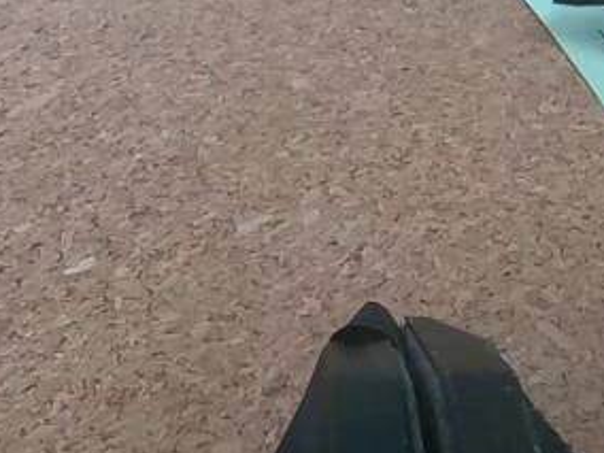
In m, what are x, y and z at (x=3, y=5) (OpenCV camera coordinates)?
(-0.059, -0.044, 0.169)

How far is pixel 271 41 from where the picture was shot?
15.9cm

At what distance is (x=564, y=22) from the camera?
6.37 inches

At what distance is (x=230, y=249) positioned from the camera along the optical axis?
0.398 ft

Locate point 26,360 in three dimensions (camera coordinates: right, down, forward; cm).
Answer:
(-3.5, 1.7, 10.8)

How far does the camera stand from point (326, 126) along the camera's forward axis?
0.462 ft

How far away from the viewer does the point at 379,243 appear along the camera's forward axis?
0.400 feet

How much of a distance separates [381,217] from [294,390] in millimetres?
33

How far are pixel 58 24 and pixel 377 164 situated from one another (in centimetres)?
7.2

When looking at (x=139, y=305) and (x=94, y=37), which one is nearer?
(x=139, y=305)

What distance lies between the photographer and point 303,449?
0.234 ft

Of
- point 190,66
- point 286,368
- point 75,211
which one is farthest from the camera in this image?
point 190,66

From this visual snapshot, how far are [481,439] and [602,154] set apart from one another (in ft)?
0.260

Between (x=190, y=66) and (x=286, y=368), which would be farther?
(x=190, y=66)

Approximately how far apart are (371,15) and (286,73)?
0.083ft

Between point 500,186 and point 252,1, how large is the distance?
68 mm

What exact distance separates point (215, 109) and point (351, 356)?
7.1 centimetres

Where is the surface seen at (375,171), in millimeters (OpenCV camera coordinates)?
(12, -9, 133)

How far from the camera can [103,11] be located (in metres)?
0.167

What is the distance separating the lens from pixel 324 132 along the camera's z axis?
14.0 centimetres

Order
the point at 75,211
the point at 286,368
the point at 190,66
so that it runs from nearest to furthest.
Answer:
the point at 286,368 → the point at 75,211 → the point at 190,66

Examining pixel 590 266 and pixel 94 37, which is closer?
pixel 590 266

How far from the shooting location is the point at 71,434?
0.100m
